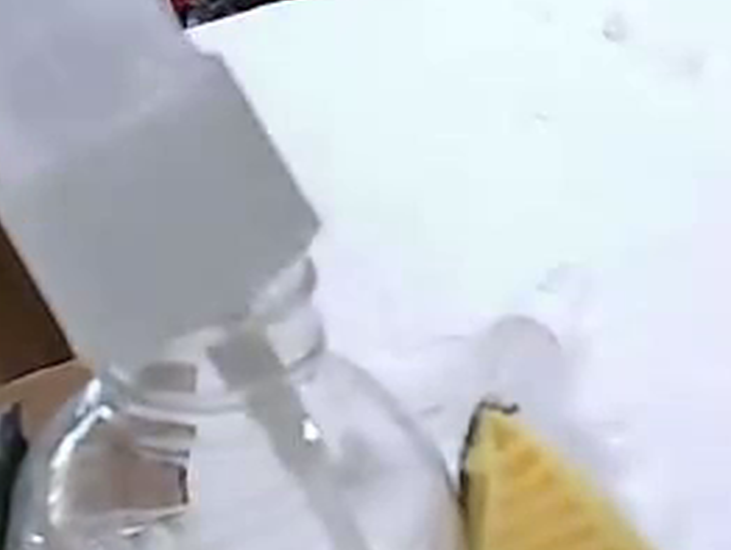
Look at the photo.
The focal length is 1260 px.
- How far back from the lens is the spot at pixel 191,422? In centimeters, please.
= 13.9
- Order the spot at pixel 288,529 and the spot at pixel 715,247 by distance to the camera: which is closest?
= spot at pixel 288,529
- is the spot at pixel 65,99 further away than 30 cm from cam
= No
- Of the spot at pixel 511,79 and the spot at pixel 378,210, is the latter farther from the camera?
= No
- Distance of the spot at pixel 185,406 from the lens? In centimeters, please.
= 13.8
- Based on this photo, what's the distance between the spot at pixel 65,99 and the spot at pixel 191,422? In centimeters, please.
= 3.9
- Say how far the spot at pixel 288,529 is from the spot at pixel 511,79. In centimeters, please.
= 49.2
